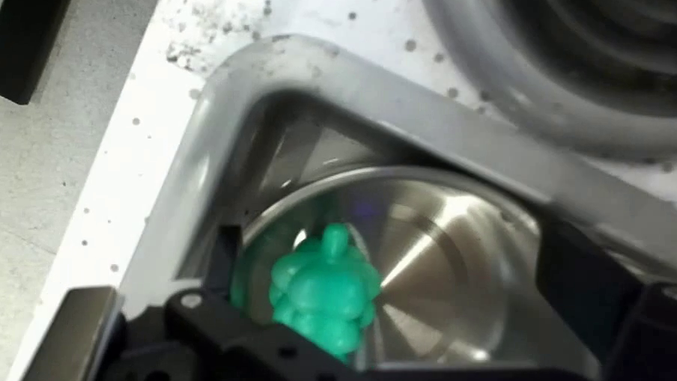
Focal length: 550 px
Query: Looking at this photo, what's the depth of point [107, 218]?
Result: 17.8 cm
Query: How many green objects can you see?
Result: There is one green object.
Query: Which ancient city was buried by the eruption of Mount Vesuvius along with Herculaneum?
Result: Pompeii
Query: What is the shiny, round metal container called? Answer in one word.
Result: pot
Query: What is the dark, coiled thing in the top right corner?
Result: a stove burner
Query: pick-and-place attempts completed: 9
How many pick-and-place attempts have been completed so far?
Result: 9 pick-and-place attempts have been completed.
